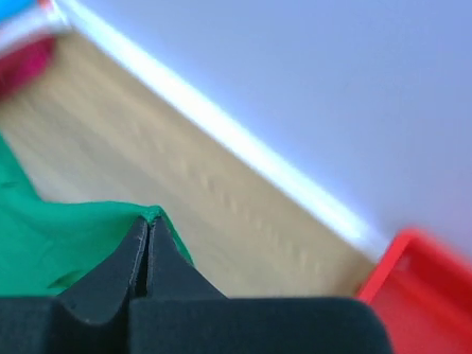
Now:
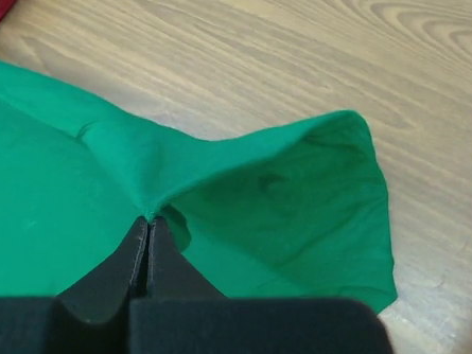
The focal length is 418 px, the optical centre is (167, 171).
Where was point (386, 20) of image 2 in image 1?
[230, 206]
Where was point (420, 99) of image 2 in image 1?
[240, 259]
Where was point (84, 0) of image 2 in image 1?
[39, 132]
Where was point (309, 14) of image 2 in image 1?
[188, 190]
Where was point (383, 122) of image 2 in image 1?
[218, 268]
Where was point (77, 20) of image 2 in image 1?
[31, 145]
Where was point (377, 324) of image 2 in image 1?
on the gripper
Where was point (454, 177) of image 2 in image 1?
hidden
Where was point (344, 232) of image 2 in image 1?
hidden
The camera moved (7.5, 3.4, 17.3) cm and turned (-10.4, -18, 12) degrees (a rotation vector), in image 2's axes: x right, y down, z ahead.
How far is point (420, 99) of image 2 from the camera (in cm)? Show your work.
In image 1: (240, 259)
Lens distortion: small
Corrected for the turn = (240, 259) rotated by (10.4, 18, -12) degrees = (396, 154)
Parallax in y = 154 - 99 = 55 px
Pixels from centre = 154 - 171 = -17 px
Depth = (focal length × move down - pixels from centre × move ahead) / parallax = (418 × 3.4 - (-17) × 17.3) / 55 = (1421.2 - (-294.1)) / 55 = 1715.3 / 55 = 31.2 cm
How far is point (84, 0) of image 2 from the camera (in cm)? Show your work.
In image 1: (39, 132)
Lens distortion: small
Corrected for the turn = (39, 132) rotated by (10.4, 18, -12) degrees = (159, 71)
Parallax in x = 159 - 84 = 75 px
Pixels from centre = 159 - 167 = -8 px
Depth = (focal length × move right - pixels from centre × move ahead) / parallax = (418 × 7.5 - (-8) × 17.3) / 75 = (3135 - (-138.4)) / 75 = 3273.4 / 75 = 43.6 cm
